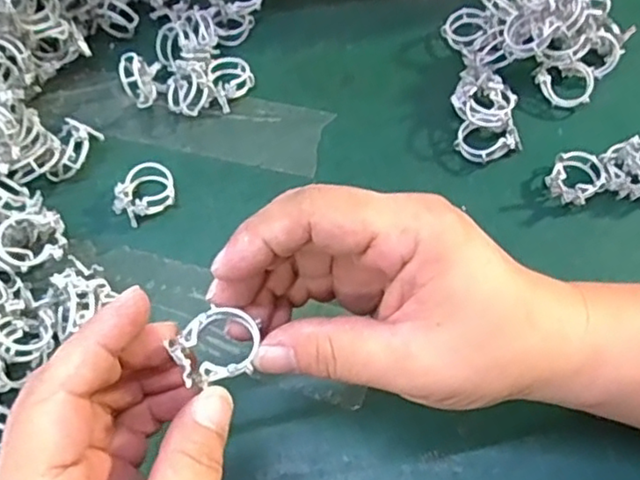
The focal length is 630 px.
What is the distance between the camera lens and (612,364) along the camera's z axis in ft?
0.70

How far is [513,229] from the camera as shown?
12.41 inches

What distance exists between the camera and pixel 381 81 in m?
0.36

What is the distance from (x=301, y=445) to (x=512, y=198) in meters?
0.16

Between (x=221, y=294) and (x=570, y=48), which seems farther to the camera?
(x=570, y=48)

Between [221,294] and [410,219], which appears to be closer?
[410,219]

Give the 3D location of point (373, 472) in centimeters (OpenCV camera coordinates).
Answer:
(2.2, 9.7, 26.4)

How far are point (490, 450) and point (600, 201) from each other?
0.14m

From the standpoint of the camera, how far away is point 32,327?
10.93 inches

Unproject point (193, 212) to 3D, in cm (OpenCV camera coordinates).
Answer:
(-6.5, -1.4, 32.5)

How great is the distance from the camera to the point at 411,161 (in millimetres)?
335

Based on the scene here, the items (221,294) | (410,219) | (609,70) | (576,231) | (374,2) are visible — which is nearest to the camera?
(410,219)

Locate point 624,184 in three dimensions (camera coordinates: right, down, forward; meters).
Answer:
(0.150, -0.027, 0.311)

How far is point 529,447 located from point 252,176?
0.19 meters

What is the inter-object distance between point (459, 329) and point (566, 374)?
47mm

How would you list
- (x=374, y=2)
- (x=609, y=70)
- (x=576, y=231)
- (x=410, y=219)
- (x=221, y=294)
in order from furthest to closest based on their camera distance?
(x=374, y=2) > (x=609, y=70) > (x=576, y=231) > (x=221, y=294) > (x=410, y=219)

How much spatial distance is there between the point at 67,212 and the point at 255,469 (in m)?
0.16

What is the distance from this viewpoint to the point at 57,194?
329 mm

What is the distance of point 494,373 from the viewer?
0.662ft

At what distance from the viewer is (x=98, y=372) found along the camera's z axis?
0.617 feet

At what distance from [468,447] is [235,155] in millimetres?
185

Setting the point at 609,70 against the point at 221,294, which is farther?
the point at 609,70

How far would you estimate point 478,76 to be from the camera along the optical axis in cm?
33.7
